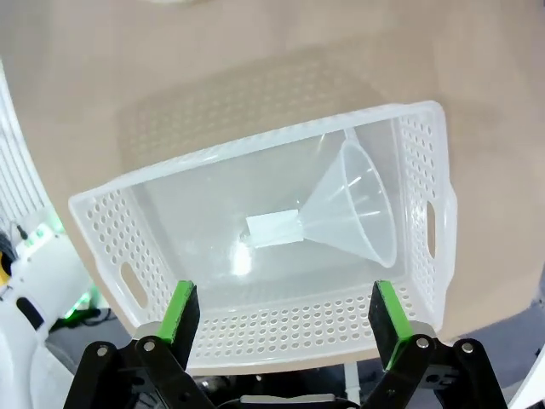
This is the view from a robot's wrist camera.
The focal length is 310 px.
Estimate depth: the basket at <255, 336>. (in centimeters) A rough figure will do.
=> I'd say 31cm.
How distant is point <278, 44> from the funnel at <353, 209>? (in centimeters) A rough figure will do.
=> About 16cm apart.
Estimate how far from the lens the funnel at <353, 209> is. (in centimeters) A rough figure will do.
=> Around 29cm.
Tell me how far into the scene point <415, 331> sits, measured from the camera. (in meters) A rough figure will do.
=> 0.10m or so.
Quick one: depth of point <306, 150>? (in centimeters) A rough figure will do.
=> 27cm.
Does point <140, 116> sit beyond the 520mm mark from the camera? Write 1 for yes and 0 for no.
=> 0
